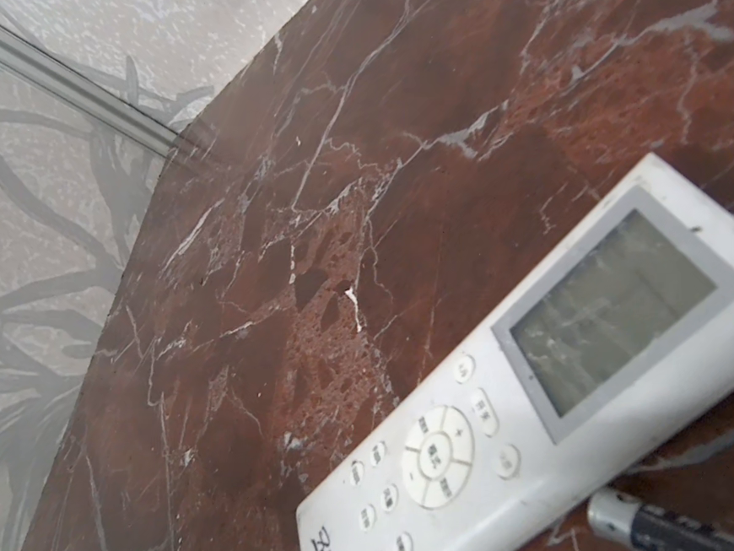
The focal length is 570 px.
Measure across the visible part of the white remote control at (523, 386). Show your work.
Physical size ≈ 5.1 cm
Edges: (470, 334), (613, 476)
Apparent size = √((613 − 470)² + (476 − 334)²) = 202 px
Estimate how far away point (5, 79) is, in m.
0.716
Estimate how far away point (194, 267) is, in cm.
47.3
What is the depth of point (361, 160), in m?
0.300
